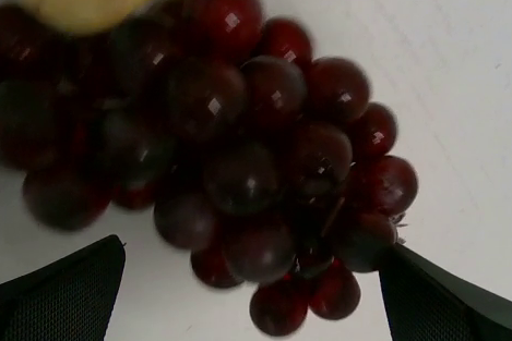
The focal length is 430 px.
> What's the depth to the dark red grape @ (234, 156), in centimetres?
It's 10.5 cm away.
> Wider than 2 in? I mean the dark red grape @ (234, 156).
Nope
